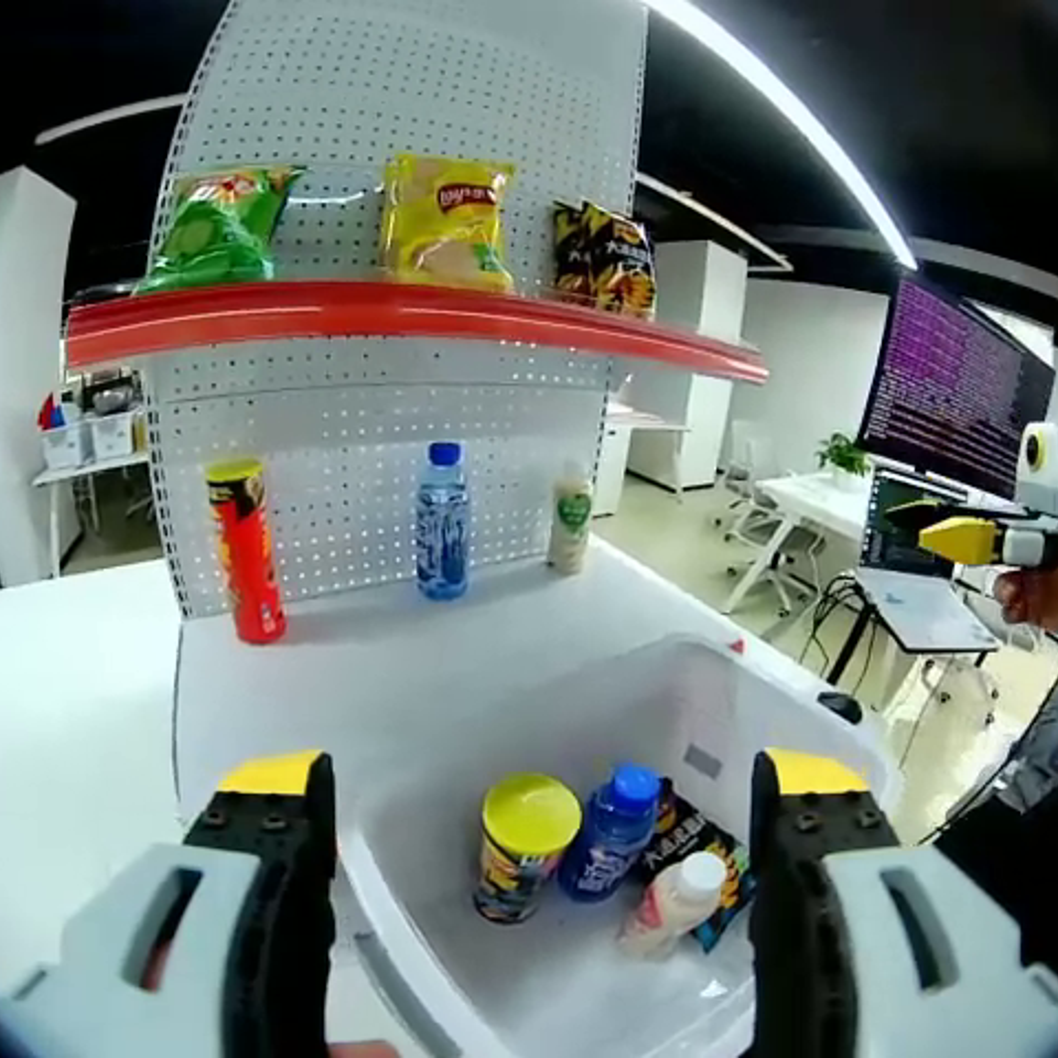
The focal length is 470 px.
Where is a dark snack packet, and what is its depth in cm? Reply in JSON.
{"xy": [682, 827], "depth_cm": 42.8}
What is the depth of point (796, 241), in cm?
316.3
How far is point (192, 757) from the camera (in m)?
0.302
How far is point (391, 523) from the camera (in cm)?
64.0
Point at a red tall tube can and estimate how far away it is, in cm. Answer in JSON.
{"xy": [234, 483], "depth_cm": 39.7}
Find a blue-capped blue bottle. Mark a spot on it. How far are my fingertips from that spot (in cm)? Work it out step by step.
Where the fingertips would meet: at (532, 714), depth ~ 12.4 cm
Blue-capped blue bottle: at (441, 516), depth ~ 57.7 cm
Ahead = object depth - fingertip depth = 57.7 - 12.4 = 45.3 cm
Right of the fingertips ~ -12.3 cm
Down from the fingertips ~ -7.4 cm
Straight-line distance = sqrt(ahead**2 + right**2 + down**2) = sqrt(45.3**2 + (-12.3)**2 + (-7.4)**2) = 47.5 cm
